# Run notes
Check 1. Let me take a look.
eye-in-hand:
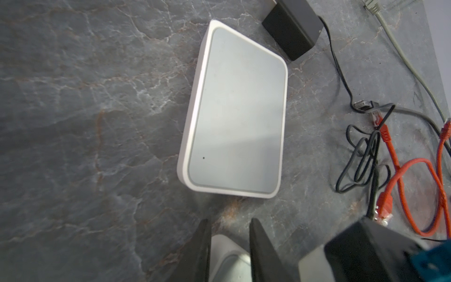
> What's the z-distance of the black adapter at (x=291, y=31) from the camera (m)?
approx. 0.145 m
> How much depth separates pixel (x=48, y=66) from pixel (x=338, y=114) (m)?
approx. 0.111 m
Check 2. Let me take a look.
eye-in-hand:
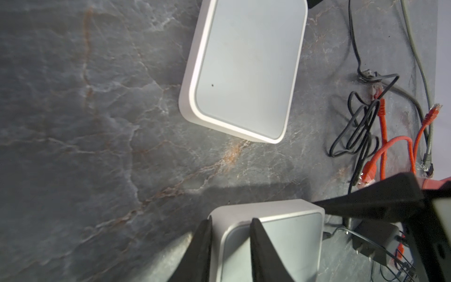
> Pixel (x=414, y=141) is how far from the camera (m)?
approx. 0.359 m
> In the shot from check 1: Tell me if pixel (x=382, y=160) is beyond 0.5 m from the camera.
no
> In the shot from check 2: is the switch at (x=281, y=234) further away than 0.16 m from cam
no
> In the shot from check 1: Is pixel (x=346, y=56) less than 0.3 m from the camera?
yes
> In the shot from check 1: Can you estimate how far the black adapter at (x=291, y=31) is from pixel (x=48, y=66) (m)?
approx. 0.174 m
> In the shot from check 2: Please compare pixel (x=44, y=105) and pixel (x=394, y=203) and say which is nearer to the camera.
pixel (x=44, y=105)
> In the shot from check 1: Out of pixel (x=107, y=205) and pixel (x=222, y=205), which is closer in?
pixel (x=107, y=205)
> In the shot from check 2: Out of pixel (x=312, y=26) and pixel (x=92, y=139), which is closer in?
pixel (x=92, y=139)
